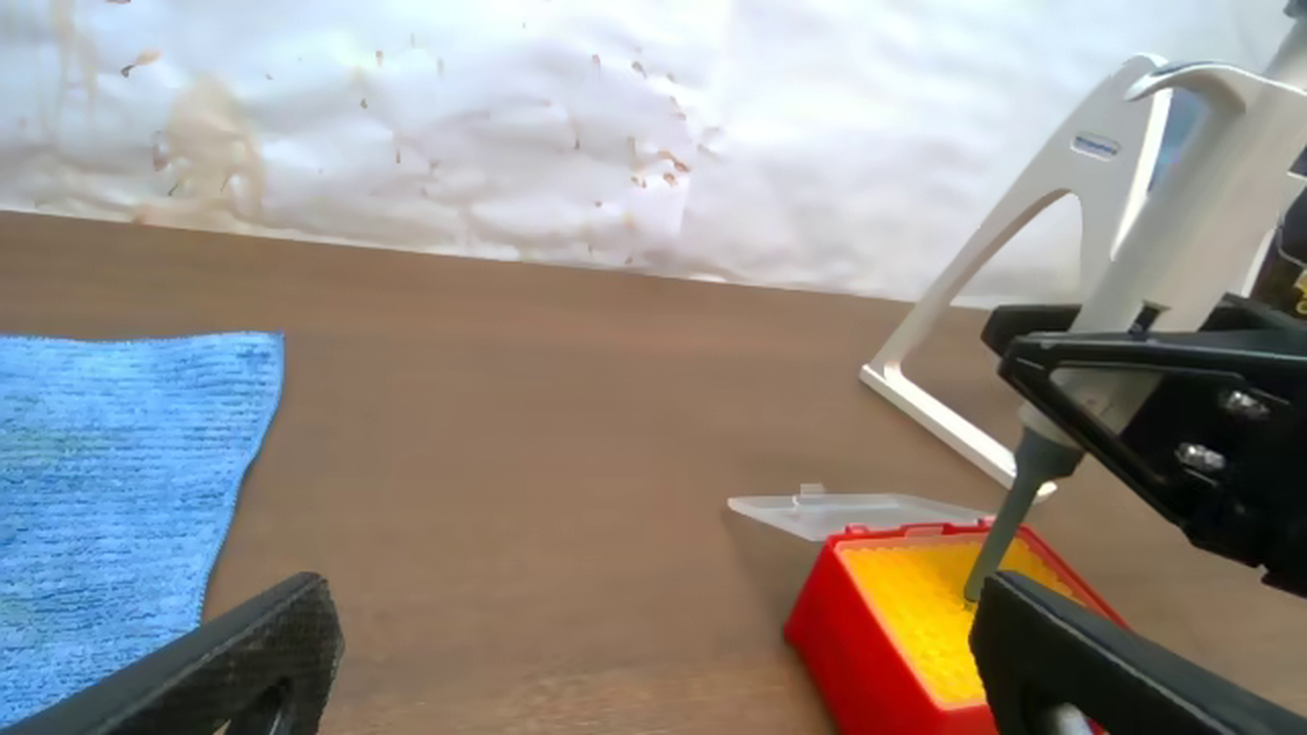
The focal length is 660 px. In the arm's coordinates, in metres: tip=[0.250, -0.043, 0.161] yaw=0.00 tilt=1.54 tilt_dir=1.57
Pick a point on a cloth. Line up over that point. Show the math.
Cloth: at (103, 470)
Where the gripper would land: below the picture
Offset right in the picture ≈ -0.221 m
Offset up in the picture ≈ 0.152 m
Picture right, in the arm's axes = (cos(yaw), sin(yaw)) = (cos(0.00), sin(0.00)) = (1.000, 0.000)
Picture up, in the arm's axes = (-sin(yaw), cos(yaw)) = (0.000, 1.000)
Move = offset right * picture right + offset up * picture up = -0.221 * (1.000, 0.000) + 0.152 * (0.000, 1.000) = (-0.221, 0.152) m
Target = tip + move = (0.250, -0.043) + (-0.221, 0.152) = (0.029, 0.109) m
Distance to move = sqrt((-0.221)^2 + 0.152^2) = 0.268 m
Lined up already (within 0.02 m)? 0.268 >= 0.02, so no
